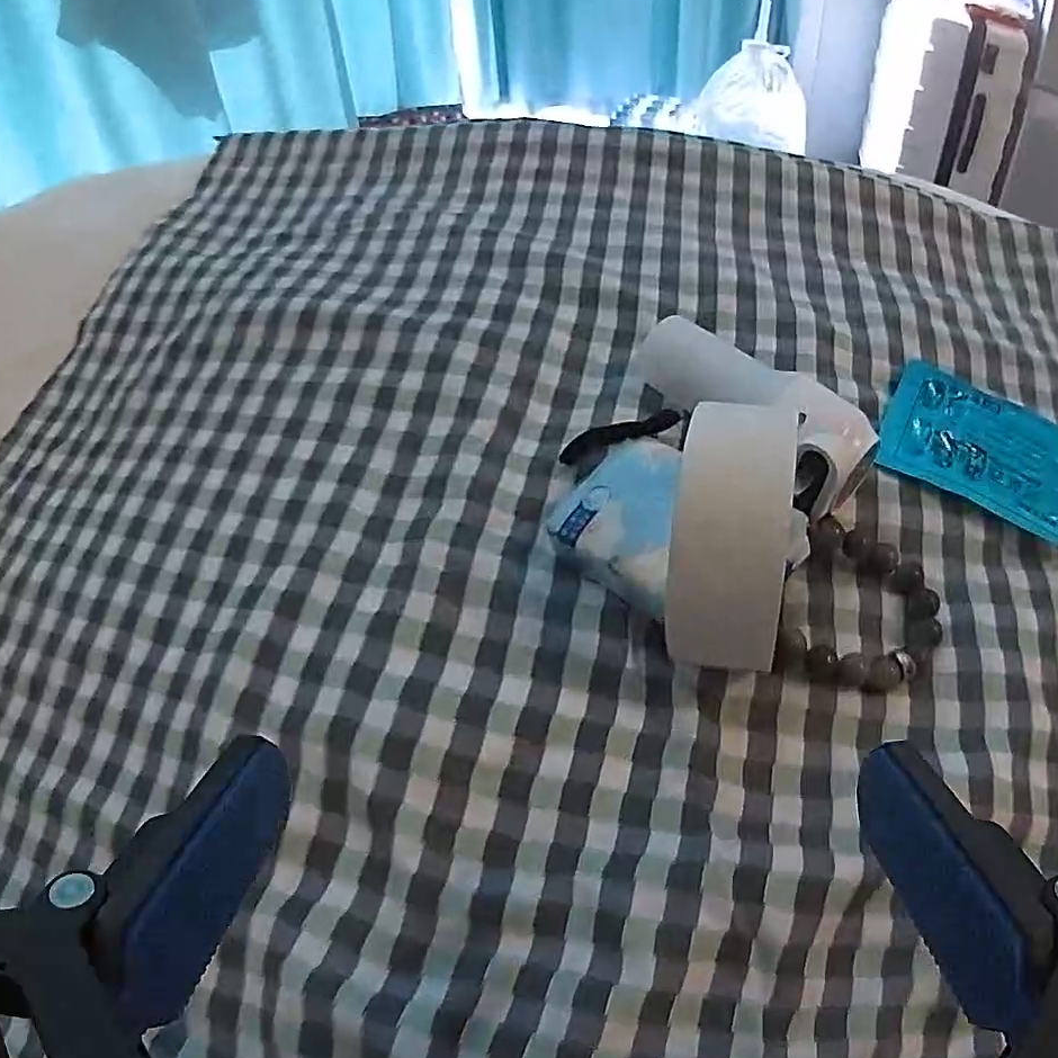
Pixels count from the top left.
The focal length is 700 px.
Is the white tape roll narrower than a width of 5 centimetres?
yes
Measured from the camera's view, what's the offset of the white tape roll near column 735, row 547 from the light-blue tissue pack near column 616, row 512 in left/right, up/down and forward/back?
2.8 centimetres right; 1.1 centimetres down; 4.8 centimetres back
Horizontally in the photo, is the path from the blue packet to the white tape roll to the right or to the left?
left
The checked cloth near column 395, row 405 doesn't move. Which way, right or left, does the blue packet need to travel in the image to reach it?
left
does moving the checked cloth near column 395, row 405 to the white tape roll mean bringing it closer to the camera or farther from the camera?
closer
